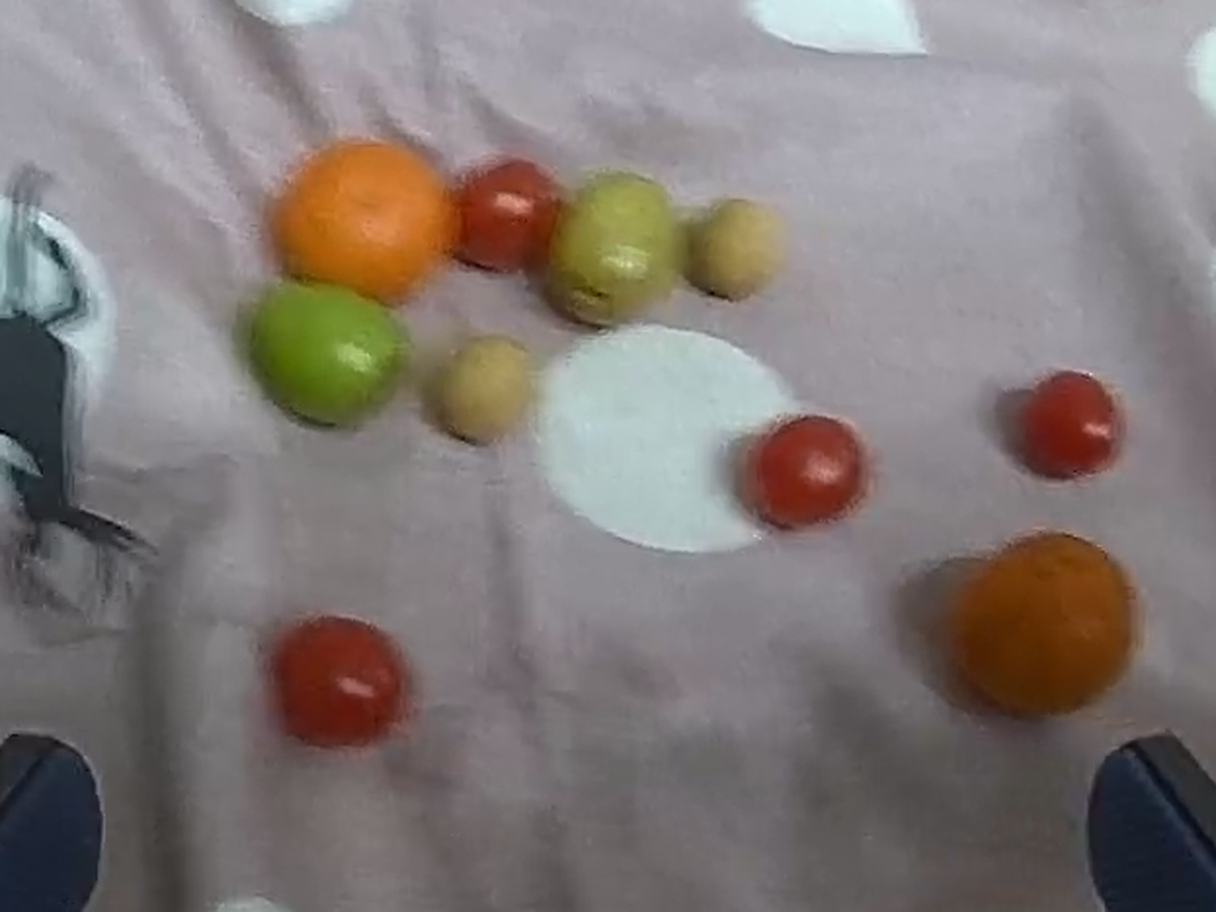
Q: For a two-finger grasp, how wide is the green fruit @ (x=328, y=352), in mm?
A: 39
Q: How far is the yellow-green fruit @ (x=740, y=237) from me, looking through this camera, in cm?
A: 32.5
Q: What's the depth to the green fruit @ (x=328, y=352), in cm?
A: 27.8
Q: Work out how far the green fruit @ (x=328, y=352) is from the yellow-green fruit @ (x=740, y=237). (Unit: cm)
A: 11.8
